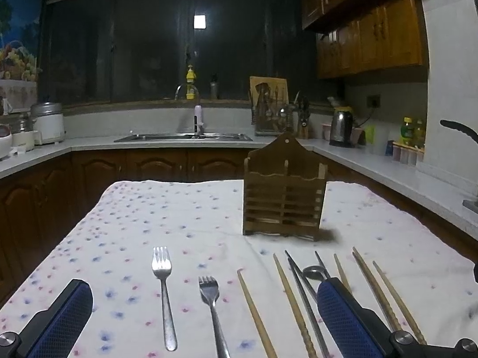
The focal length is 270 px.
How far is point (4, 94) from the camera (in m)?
1.505
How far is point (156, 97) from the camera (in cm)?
205.5
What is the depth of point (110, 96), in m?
2.059
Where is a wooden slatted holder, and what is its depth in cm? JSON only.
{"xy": [283, 197], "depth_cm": 46.3}
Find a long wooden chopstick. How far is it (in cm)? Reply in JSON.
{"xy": [268, 346], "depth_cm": 24.5}
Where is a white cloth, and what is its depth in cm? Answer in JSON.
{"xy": [131, 219], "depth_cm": 56.3}
